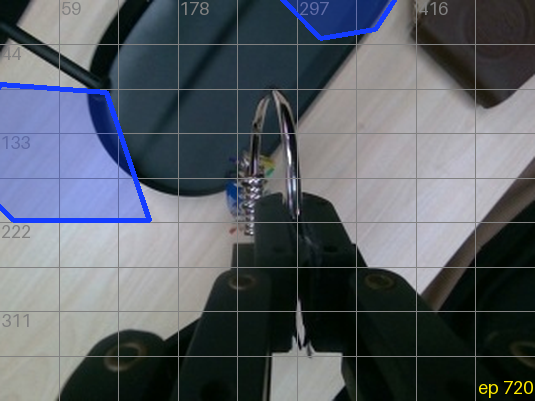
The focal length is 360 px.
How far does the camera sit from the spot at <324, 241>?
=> Somewhere near 3.4 inches.
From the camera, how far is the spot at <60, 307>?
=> The spot at <60, 307> sits about 12.4 inches away.
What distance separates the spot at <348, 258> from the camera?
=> 3.2 inches from the camera.
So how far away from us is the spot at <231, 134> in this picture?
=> Its depth is about 12.2 inches.
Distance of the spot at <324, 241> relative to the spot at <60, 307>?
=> Close to 12.4 inches.
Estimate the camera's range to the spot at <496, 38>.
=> It's 11.7 inches away.
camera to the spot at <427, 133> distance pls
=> Roughly 13.0 inches from the viewpoint.
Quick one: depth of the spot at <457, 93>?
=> Estimated at 12.9 inches.
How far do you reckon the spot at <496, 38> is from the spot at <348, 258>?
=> Around 12.2 inches, point to point.
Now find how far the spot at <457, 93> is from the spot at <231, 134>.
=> Estimated: 8.1 inches.
